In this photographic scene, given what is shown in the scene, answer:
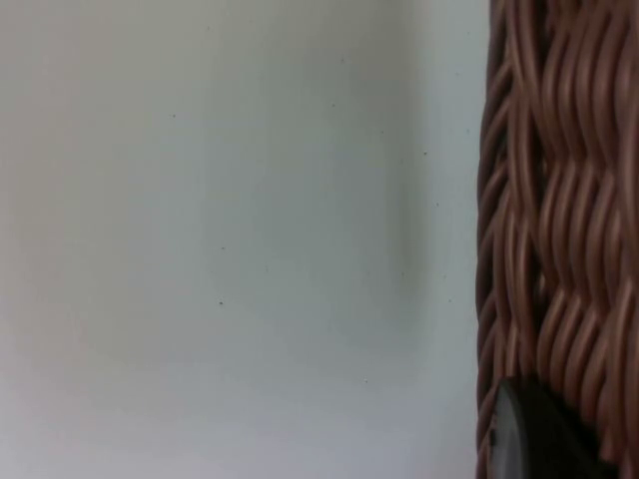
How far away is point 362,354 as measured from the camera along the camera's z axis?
1.090 feet

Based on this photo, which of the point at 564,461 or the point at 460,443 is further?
the point at 460,443

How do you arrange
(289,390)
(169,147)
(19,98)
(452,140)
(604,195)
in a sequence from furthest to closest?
(452,140)
(289,390)
(169,147)
(19,98)
(604,195)

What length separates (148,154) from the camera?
0.270m

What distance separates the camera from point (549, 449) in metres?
0.088

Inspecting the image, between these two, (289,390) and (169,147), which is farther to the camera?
(289,390)

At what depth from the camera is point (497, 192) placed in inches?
4.56

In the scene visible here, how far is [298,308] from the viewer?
0.311 metres

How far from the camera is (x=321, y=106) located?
309mm

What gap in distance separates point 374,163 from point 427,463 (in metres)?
0.177

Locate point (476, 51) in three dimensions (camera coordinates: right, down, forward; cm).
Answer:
(8.7, -11.4, 35.2)

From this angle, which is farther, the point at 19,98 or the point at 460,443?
the point at 460,443

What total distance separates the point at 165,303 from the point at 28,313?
0.055 m

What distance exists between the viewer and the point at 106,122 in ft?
0.856

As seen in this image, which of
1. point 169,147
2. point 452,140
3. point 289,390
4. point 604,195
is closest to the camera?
point 604,195

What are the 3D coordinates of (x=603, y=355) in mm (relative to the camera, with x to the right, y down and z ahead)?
(38, 14, 85)

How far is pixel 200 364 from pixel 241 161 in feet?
0.322

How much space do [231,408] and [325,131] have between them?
14.6 cm

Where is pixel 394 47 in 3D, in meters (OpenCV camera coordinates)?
(0.038, -0.107, 0.325)

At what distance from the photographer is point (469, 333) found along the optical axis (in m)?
0.367

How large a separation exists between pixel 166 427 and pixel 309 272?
100mm

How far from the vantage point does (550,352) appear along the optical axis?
0.098 meters

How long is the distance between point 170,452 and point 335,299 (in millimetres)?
109
